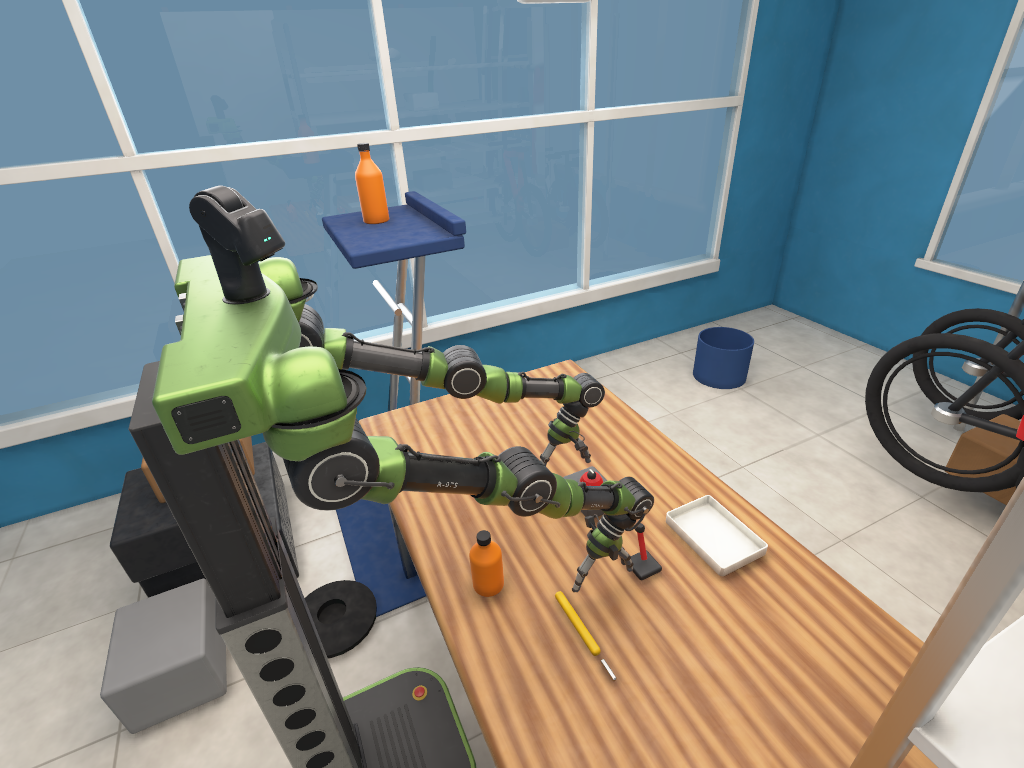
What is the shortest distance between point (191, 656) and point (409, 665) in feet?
2.52

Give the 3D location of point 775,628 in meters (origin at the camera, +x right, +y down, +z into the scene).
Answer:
(0.608, 0.564, 1.226)

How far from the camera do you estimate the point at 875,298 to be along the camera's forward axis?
3943 mm

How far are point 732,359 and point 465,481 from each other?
10.057 feet

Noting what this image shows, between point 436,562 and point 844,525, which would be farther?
point 844,525

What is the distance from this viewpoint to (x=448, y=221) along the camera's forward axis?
1.86 metres

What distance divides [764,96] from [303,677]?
14.117 ft

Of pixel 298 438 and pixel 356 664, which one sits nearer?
pixel 298 438

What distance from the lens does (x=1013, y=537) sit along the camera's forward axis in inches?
22.65

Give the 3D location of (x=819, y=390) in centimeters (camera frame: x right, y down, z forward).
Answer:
(206.7, 4.4, 357.4)

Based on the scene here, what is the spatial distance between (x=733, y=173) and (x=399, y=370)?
364.2 cm

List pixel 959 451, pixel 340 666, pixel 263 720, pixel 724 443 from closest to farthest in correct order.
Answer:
pixel 263 720, pixel 340 666, pixel 959 451, pixel 724 443

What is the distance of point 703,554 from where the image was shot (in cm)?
138.8

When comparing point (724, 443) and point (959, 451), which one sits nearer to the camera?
point (959, 451)

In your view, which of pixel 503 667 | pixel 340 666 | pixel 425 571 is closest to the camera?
pixel 503 667

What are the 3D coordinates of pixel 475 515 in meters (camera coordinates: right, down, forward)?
(-0.108, 0.390, 1.575)

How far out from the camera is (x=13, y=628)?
7.540 feet

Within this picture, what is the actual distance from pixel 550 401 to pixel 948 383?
316.1cm

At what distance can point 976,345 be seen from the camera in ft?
7.36

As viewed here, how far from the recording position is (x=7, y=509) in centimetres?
280.1

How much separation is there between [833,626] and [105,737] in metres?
2.40

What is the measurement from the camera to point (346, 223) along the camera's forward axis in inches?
81.62

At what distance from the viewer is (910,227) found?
360.5cm
